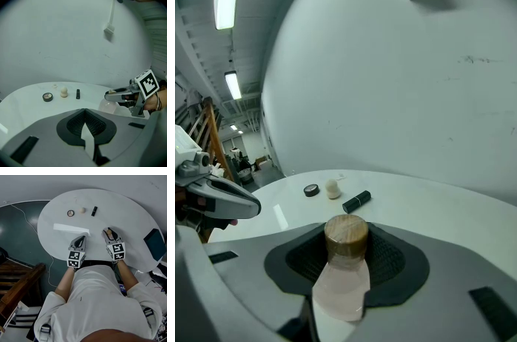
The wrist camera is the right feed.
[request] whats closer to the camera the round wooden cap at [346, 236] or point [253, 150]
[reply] The round wooden cap at [346, 236]
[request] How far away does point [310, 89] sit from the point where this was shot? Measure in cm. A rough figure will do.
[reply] Approximately 55 cm
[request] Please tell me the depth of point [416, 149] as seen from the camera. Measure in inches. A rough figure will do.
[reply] Approximately 11 in
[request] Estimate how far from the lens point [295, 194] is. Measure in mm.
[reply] Approximately 367 mm
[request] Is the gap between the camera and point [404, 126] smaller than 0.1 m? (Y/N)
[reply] N
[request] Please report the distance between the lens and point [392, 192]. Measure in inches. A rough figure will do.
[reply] Approximately 11 in
